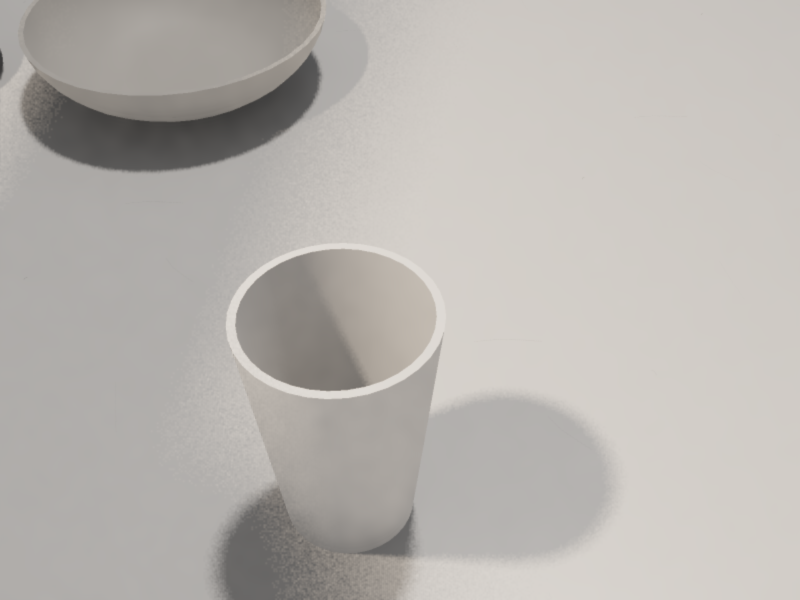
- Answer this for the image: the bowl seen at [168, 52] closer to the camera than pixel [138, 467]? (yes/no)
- no
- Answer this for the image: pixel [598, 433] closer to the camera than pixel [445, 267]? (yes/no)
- yes
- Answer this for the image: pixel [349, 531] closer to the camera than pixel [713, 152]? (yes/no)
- yes
